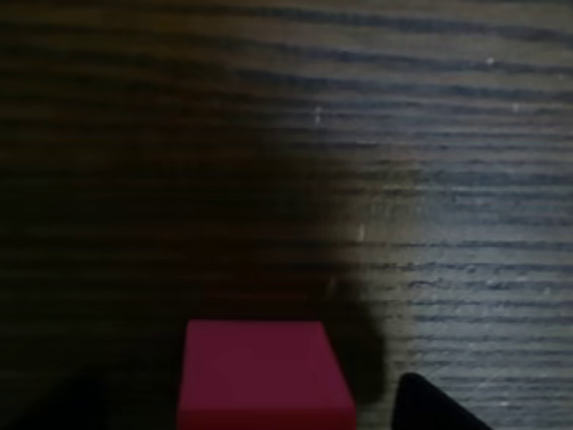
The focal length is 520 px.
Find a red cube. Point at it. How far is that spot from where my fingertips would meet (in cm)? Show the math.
Where the fingertips would meet: pixel (244, 404), depth ~ 9.7 cm
Red cube: pixel (265, 403), depth ~ 7.5 cm
Forward = object depth - fingertip depth = 7.5 - 9.7 = -2.2 cm
Right of the fingertips ~ 0.3 cm
Down from the fingertips ~ -0.8 cm
Distance = sqrt(forward**2 + right**2 + down**2) = sqrt((-2.2)**2 + 0.3**2 + (-0.8)**2) = 2.4 cm
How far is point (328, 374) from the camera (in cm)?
8.2
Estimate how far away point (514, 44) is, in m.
0.088
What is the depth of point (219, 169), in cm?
9.1
